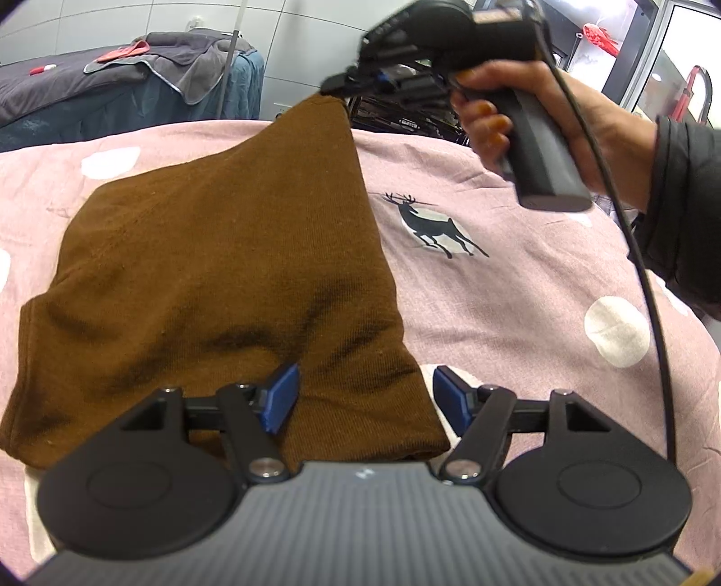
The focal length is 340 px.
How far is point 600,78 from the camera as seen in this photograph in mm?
2514

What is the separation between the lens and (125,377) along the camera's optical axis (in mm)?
108

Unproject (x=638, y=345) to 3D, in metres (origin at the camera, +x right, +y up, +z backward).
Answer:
(0.226, -0.048, -0.203)

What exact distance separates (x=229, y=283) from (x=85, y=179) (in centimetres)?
22.1

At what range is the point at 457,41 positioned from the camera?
162 millimetres

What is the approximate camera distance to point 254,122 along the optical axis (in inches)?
13.44

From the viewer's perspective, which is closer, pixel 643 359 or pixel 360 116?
pixel 643 359

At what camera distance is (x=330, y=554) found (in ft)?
0.124

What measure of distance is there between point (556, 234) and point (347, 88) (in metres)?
0.235

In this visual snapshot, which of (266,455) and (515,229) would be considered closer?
(266,455)

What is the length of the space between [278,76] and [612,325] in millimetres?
1333

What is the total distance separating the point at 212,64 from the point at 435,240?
682 mm

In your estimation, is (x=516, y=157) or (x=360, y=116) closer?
(x=516, y=157)

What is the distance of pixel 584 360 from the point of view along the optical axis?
0.196 m

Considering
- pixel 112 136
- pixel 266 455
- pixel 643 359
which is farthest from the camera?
pixel 112 136

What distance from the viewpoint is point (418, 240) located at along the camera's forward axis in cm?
25.6

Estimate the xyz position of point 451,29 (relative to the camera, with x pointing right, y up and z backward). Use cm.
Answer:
(5.3, 15.7, -15.4)

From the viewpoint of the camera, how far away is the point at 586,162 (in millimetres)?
141

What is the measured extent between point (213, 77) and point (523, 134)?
0.724 m

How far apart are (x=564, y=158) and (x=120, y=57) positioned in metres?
0.822

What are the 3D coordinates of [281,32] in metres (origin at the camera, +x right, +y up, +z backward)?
(-0.313, 0.961, -0.968)

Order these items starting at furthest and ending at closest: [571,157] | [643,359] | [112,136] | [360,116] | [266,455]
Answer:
[360,116] → [112,136] → [643,359] → [571,157] → [266,455]

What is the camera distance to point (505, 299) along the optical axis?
0.228 metres
